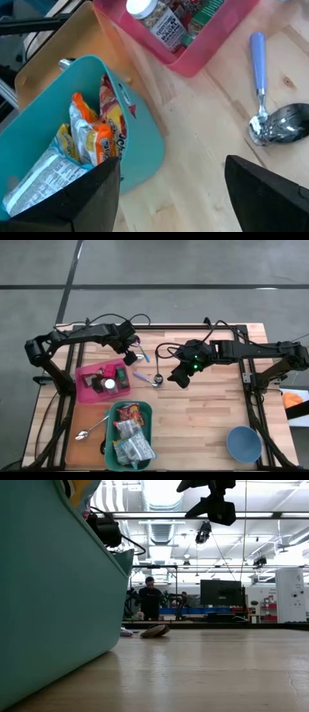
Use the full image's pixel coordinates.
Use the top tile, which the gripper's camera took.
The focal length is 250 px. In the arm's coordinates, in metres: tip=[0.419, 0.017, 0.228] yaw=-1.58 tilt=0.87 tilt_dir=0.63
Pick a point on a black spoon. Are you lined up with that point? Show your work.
Black spoon: at (293, 123)
Where the gripper would land if lowered vertically: (278, 191)
Offset right in the picture ≈ 0.029 m
Offset up in the picture ≈ 0.074 m
Picture right, in the arm's axes = (cos(yaw), sin(yaw)) = (cos(-1.58), sin(-1.58)) = (-0.009, -1.000)
Picture up, in the arm's axes = (-sin(yaw), cos(yaw)) = (1.000, -0.009)
Move = offset right × picture right + offset up × picture up = 0.029 × (-0.009, -1.000) + 0.074 × (1.000, -0.009) = (0.074, -0.030) m
Goal = tip + move = (0.419, 0.017) + (0.074, -0.030) = (0.493, -0.013) m
Length of the move = √(0.074² + (-0.030)²) = 0.080 m
Lined up (within 0.02 m)? 0.080 ≥ 0.02, so no
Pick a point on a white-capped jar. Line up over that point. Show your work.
White-capped jar: at (155, 14)
Where the gripper would land if lowered vertically: (278, 191)
Offset right in the picture ≈ -0.105 m
Offset up in the picture ≈ 0.233 m
Picture right, in the arm's axes = (cos(yaw), sin(yaw)) = (cos(-1.58), sin(-1.58)) = (-0.009, -1.000)
Picture up, in the arm's axes = (-sin(yaw), cos(yaw)) = (1.000, -0.009)
Move = offset right × picture right + offset up × picture up = -0.105 × (-0.009, -1.000) + 0.233 × (1.000, -0.009) = (0.234, 0.103) m
Goal = tip + move = (0.419, 0.017) + (0.234, 0.103) = (0.653, 0.120) m
Length of the move = √(0.234² + 0.103²) = 0.256 m
Lined up before the move (within 0.02 m)? 0.256 ≥ 0.02, so no
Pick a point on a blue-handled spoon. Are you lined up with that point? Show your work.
Blue-handled spoon: at (258, 60)
Where the gripper would land if lowered vertically: (278, 191)
Offset right in the picture ≈ -0.001 m
Offset up in the picture ≈ 0.170 m
Picture right, in the arm's axes = (cos(yaw), sin(yaw)) = (cos(-1.58), sin(-1.58)) = (-0.009, -1.000)
Picture up, in the arm's axes = (-sin(yaw), cos(yaw)) = (1.000, -0.009)
Move = offset right × picture right + offset up × picture up = -0.001 × (-0.009, -1.000) + 0.170 × (1.000, -0.009) = (0.170, -0.001) m
Goal = tip + move = (0.419, 0.017) + (0.170, -0.001) = (0.589, 0.016) m
Length of the move = √(0.170² + (-0.001)²) = 0.170 m
Lined up (within 0.02 m)? 0.170 ≥ 0.02, so no
